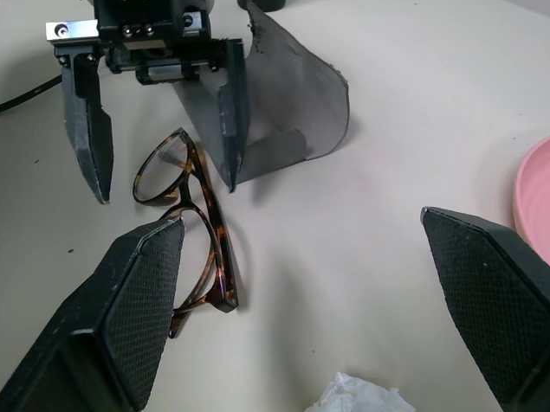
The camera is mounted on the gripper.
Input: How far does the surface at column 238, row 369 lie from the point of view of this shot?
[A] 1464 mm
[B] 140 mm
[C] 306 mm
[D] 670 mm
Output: B
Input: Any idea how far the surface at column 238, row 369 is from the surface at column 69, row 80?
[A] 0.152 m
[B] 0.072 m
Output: A
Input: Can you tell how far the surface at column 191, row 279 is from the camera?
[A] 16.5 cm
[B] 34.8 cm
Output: A
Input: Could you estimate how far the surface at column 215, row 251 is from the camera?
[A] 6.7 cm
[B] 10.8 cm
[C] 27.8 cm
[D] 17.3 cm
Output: D
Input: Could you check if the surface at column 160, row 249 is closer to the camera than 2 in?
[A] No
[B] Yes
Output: A
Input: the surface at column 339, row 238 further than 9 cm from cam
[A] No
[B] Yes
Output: B
